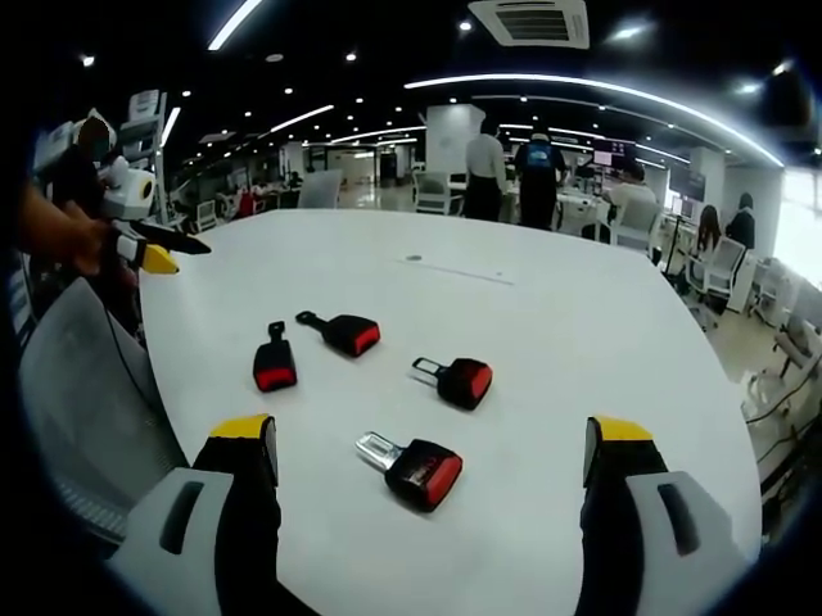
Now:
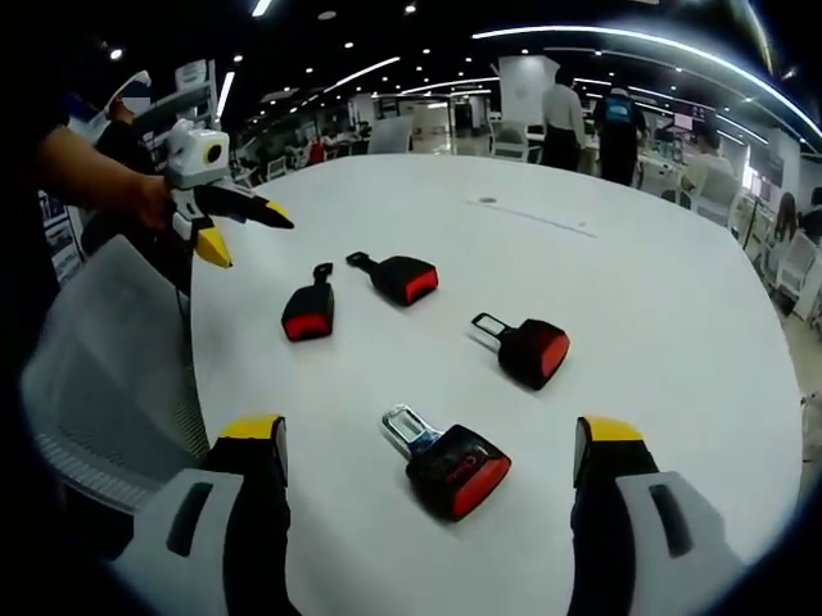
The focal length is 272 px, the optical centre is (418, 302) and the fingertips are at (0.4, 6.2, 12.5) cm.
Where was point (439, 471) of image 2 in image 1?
[411, 473]
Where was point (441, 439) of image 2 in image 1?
[405, 451]
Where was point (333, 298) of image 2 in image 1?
[292, 353]
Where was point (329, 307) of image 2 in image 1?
[291, 360]
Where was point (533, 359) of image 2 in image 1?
[465, 388]
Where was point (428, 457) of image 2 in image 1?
[398, 465]
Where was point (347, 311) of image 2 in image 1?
[304, 364]
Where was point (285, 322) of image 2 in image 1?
[256, 375]
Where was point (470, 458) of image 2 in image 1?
[432, 460]
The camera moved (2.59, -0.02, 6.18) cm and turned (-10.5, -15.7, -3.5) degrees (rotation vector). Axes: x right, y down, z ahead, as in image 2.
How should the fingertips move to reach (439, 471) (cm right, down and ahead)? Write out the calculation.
Match in image 1: (411, 473)
Lens distortion: too large to triangulate
Depth by eye ≈ 13.1 cm
Right of the camera ≈ 1.2 cm
Down from the camera ≈ 9.5 cm
From the fingertips = (right, down, depth) - fingertips = (1.2, 9.5, 13.1) - (0.4, 6.2, 12.5) = (0.8, 3.3, 0.6) cm
Between the fingers? no
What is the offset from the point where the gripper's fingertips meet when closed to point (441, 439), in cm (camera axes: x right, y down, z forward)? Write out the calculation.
Match in image 1: (405, 451)
Lens distortion: too large to triangulate
Depth by eye ≈ 14.9 cm
Right of the camera ≈ 1.3 cm
Down from the camera ≈ 8.3 cm
From the fingertips = (right, down, depth) - fingertips = (1.3, 8.3, 14.9) - (0.4, 6.2, 12.5) = (0.9, 2.1, 2.4) cm
Between the fingers? no
